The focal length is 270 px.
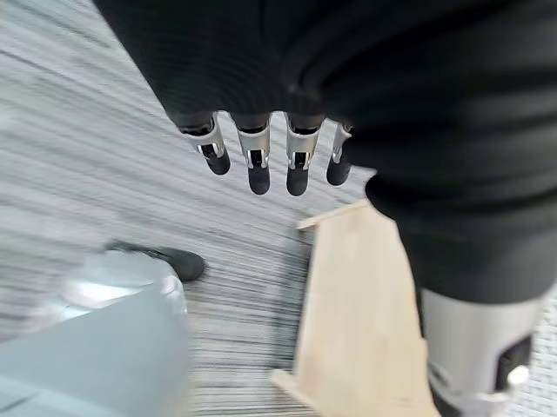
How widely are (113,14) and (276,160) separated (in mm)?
615

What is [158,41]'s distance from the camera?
6.8cm

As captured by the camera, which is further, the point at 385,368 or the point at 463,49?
the point at 385,368

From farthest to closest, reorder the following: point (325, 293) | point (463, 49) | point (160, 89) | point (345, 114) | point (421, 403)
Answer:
point (325, 293)
point (421, 403)
point (160, 89)
point (345, 114)
point (463, 49)

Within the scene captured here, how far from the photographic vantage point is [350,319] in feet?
1.608

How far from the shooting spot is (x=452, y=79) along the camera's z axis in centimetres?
4.4

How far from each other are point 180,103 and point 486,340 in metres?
0.113

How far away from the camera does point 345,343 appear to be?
1.588 ft

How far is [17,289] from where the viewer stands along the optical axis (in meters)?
0.427

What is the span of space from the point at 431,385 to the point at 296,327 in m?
0.605

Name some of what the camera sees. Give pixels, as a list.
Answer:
- wooden stand (356, 303)

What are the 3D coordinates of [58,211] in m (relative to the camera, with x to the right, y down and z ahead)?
(-0.389, -0.022, 0.471)

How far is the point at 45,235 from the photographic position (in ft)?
1.498

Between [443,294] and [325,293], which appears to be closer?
[443,294]

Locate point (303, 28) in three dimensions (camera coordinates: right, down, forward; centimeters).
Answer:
(0.4, -3.9, 5.4)

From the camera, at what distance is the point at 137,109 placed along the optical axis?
1.795 ft

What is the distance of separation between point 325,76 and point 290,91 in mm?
22

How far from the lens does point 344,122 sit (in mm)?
69
